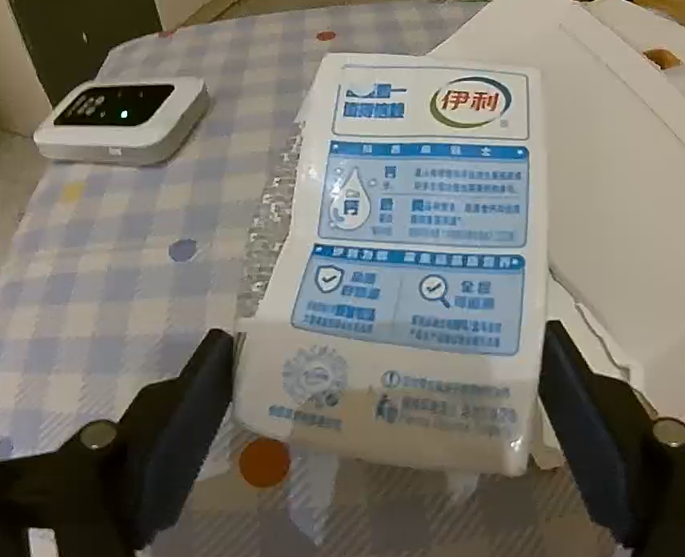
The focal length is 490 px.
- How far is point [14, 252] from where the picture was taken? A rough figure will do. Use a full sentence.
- The depth of point [14, 252] is 0.20 m.
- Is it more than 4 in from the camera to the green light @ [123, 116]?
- yes
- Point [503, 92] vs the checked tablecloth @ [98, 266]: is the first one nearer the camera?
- yes
